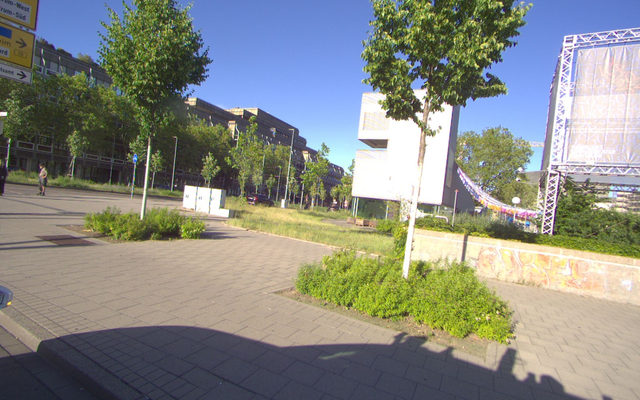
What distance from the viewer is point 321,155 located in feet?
125

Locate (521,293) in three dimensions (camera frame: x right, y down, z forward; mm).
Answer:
(4066, 1649, 6693)

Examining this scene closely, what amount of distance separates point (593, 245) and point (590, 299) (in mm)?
5757

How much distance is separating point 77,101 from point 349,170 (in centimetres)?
4422

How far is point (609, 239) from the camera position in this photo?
12.1m

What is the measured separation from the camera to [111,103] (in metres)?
52.1

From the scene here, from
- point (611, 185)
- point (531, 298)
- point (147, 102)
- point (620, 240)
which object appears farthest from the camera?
point (611, 185)

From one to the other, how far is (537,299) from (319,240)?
6.30 meters

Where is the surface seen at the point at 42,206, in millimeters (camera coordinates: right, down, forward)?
(-10832, -96, 12774)

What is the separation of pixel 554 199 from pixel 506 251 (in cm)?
708

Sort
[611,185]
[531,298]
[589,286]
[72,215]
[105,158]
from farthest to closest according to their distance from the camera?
[105,158] > [611,185] > [72,215] > [589,286] > [531,298]

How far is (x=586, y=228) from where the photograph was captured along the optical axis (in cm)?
1305

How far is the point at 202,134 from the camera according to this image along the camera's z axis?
7314cm

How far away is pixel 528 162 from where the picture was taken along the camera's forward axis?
71.3 m

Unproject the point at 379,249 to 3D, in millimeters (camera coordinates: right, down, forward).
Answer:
(1736, 1173, 9815)

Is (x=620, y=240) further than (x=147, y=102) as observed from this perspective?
Yes

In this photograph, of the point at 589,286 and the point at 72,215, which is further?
the point at 72,215

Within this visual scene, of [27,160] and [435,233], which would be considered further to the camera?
[27,160]

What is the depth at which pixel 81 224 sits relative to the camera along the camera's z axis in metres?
9.26

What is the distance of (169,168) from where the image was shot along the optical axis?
67206 millimetres

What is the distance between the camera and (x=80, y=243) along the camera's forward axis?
668cm

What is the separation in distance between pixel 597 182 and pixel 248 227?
17.1 metres

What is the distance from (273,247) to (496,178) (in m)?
66.9
